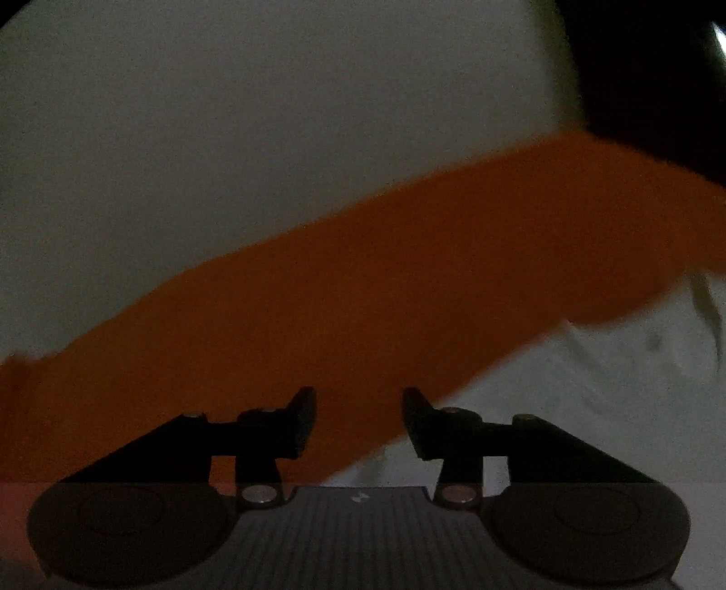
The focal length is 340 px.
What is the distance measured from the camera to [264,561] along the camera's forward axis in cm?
4.0

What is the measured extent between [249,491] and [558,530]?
0.06 meters

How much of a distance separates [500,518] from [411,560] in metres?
0.02

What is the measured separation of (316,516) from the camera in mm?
53

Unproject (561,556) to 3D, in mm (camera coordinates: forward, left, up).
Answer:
(36, -32, -40)

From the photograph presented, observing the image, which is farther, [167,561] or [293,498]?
[293,498]

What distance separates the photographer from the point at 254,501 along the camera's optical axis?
0.06m

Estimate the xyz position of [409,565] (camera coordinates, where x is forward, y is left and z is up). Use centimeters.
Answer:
(4.1, -0.7, -4.0)

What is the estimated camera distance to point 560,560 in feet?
0.12

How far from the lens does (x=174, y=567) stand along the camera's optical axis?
0.03 metres

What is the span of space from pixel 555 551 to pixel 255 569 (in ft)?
0.16

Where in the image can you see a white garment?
(590, 386)

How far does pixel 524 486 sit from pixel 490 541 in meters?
0.02

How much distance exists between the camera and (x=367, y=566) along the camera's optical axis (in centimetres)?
4.1

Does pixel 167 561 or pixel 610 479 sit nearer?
pixel 167 561

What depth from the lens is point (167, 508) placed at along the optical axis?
0.157 feet

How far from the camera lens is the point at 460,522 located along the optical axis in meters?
0.05
